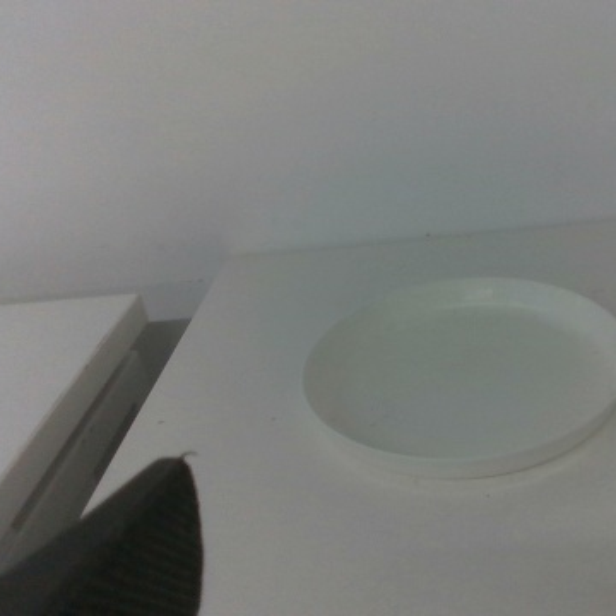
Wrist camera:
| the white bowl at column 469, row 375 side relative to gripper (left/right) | right |
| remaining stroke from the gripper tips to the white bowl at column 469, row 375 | 30.4 centimetres |
